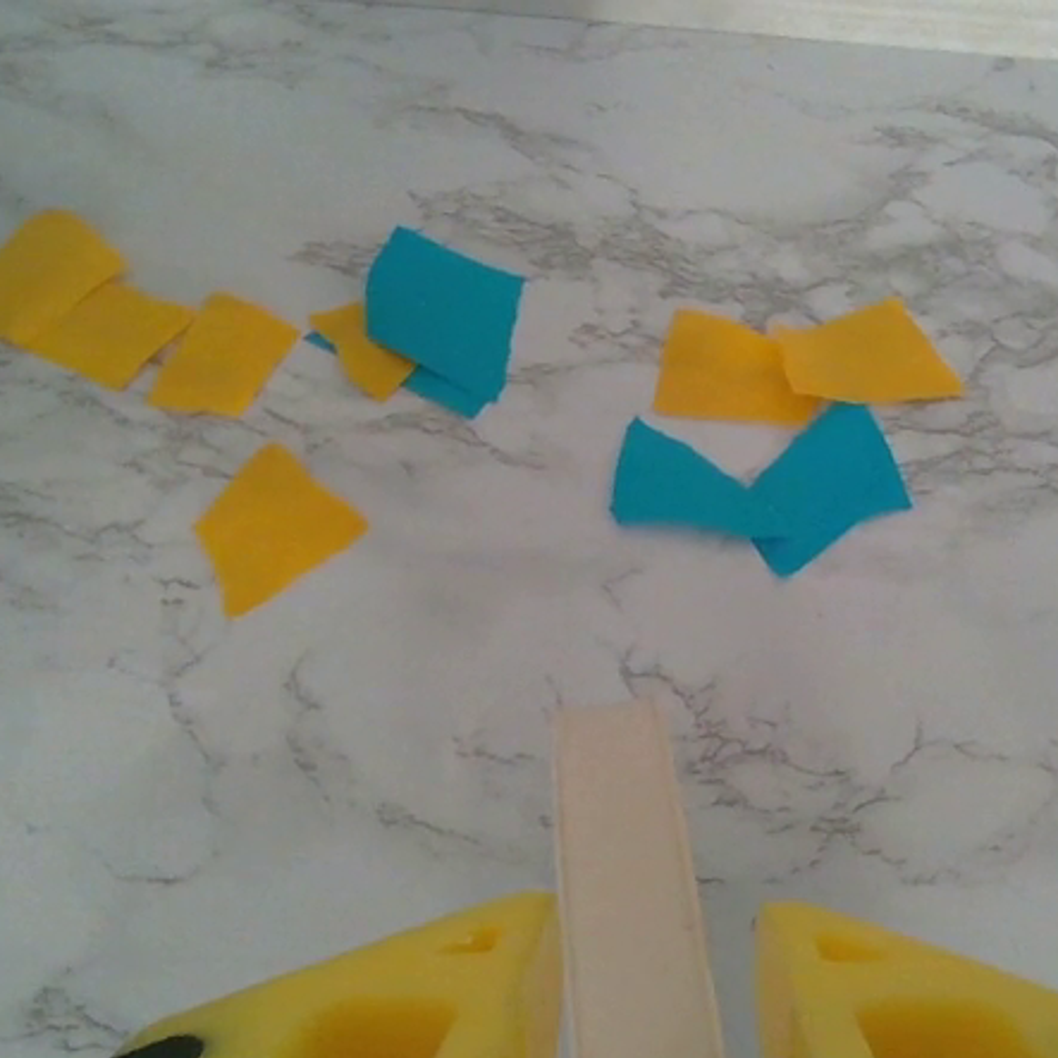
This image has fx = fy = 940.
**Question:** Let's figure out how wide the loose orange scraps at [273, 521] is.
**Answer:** 1.8 in

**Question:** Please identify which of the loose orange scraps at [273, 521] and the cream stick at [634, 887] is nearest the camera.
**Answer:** the cream stick

